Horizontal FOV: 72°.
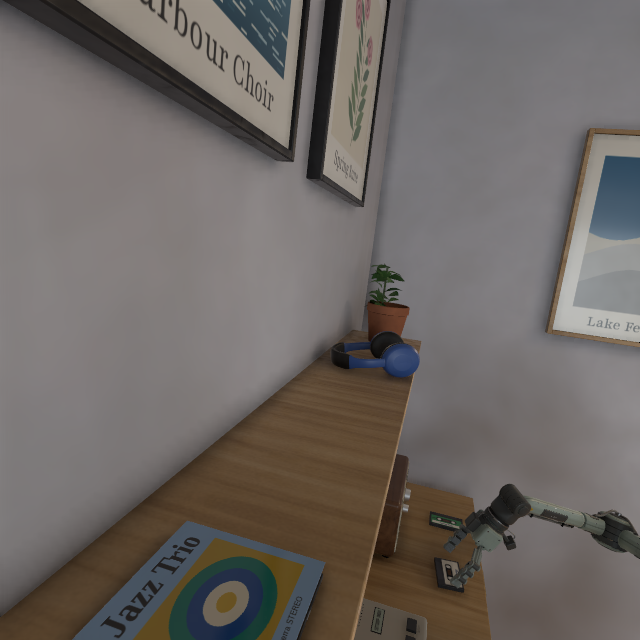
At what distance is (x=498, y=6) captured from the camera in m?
1.351

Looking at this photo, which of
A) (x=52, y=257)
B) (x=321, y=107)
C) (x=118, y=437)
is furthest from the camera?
(x=321, y=107)

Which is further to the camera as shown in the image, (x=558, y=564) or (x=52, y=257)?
(x=558, y=564)

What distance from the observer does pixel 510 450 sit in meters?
1.523

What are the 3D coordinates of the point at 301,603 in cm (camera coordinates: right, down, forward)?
(-1.3, 19.8, 30.7)

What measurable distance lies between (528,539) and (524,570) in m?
0.121

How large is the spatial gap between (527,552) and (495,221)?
3.812 ft

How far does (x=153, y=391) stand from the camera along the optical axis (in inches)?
16.15

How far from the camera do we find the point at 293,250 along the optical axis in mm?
732

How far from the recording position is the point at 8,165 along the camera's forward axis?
0.244m

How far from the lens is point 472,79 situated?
1.397m

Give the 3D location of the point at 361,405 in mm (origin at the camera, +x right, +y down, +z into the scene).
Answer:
(70, 145, 743)

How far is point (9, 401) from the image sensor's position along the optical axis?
0.267m

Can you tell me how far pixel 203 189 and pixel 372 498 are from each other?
1.200 ft

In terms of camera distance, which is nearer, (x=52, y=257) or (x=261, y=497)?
(x=52, y=257)

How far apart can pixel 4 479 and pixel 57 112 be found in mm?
228

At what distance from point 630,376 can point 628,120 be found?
77.9 centimetres

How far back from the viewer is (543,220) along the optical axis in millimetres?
1399

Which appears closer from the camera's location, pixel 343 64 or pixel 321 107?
pixel 321 107

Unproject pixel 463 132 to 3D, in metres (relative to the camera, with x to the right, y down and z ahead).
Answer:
(0.465, -0.608, 1.425)

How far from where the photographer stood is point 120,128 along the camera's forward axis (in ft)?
1.047

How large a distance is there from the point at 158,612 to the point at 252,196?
1.423 feet

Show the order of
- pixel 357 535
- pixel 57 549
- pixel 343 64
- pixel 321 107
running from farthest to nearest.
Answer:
pixel 343 64
pixel 321 107
pixel 357 535
pixel 57 549
